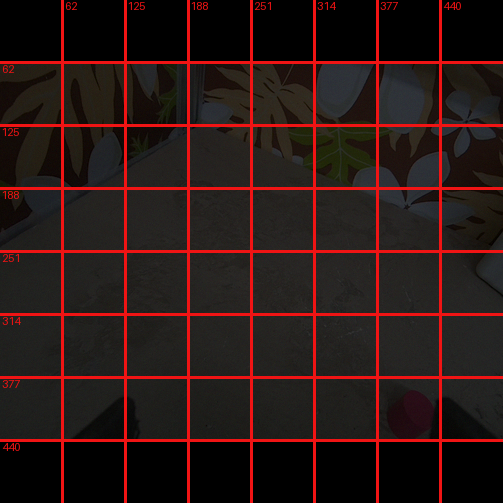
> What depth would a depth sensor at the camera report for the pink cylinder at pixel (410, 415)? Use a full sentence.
Seen from the camera, the pink cylinder at pixel (410, 415) lies at a depth of 0.252 m.
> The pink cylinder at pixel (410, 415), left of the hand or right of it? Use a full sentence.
With respect to the fingers, the pink cylinder at pixel (410, 415) is located on the right.
